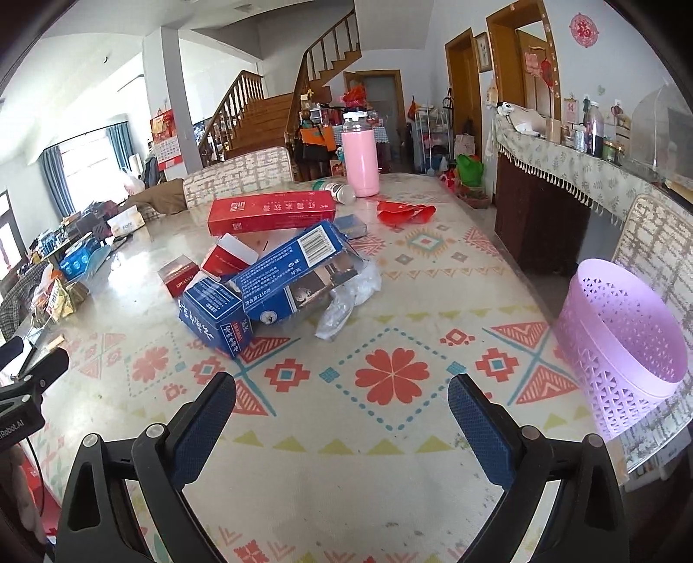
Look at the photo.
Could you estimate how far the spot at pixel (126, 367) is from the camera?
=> Around 22.7 cm.
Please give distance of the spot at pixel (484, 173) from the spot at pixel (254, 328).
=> I get 315.9 cm.
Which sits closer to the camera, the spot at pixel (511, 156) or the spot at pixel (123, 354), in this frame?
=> Looks like the spot at pixel (123, 354).
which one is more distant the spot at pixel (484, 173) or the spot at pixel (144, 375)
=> The spot at pixel (484, 173), by depth.
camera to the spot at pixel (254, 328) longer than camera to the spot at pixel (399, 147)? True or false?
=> false
